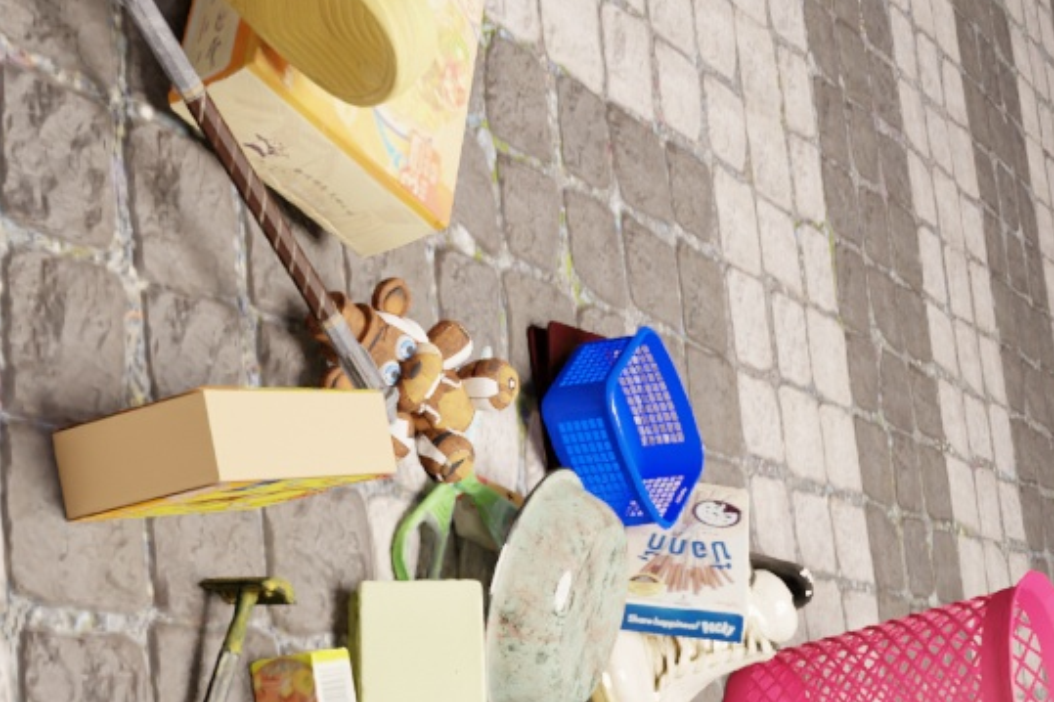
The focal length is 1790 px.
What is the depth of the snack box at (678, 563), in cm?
115.8
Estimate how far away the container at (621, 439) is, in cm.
114.2
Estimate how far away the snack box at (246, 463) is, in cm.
81.0
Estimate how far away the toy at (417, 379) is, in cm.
95.5
